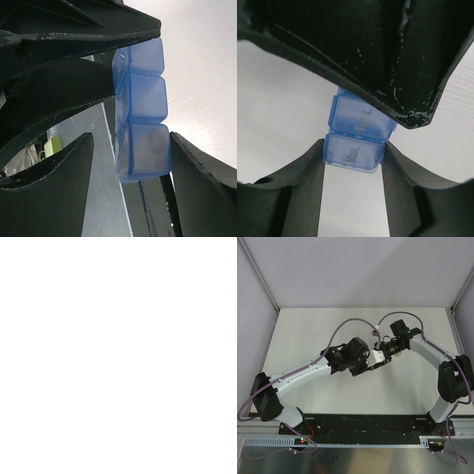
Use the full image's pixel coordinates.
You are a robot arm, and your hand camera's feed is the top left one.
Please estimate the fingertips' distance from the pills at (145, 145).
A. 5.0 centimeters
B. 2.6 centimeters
B. 2.6 centimeters
